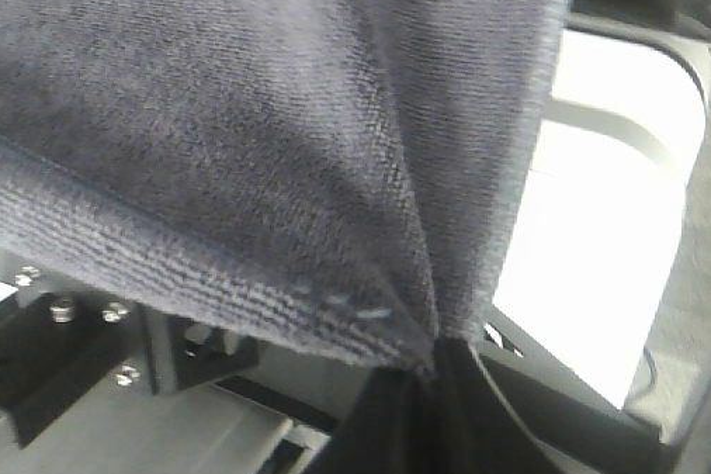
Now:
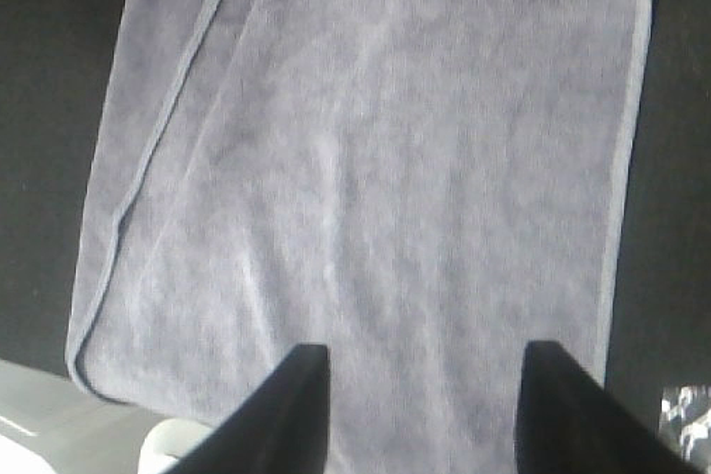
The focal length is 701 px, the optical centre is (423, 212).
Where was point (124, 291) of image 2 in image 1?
out of view
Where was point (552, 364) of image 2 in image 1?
on the gripper
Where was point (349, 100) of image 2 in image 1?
out of view
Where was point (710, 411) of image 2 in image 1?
out of view
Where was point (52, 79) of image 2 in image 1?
out of view
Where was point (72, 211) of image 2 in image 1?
out of view
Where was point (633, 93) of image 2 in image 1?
out of view
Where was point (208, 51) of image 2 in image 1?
out of view
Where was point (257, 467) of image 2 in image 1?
on the gripper
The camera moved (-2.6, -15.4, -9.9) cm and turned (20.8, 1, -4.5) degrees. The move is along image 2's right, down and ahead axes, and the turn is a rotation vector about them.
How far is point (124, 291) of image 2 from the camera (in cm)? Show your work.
Match in image 1: out of view, so can't triangulate
Estimated depth ~ 38.7 cm
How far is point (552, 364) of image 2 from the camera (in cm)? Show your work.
Match in image 1: it moves with the camera, so can't triangulate
Estimated depth ~ 10.7 cm
